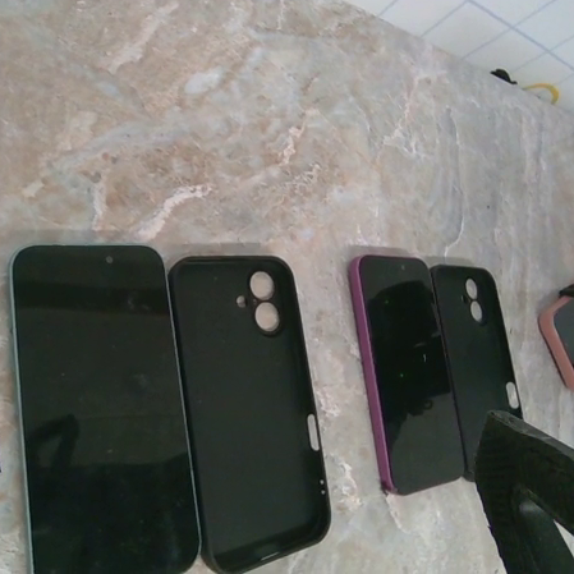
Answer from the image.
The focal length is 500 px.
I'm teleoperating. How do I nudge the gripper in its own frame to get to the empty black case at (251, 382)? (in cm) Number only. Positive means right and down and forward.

[0.9, 9.9, 13.4]

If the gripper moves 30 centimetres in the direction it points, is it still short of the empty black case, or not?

Nope

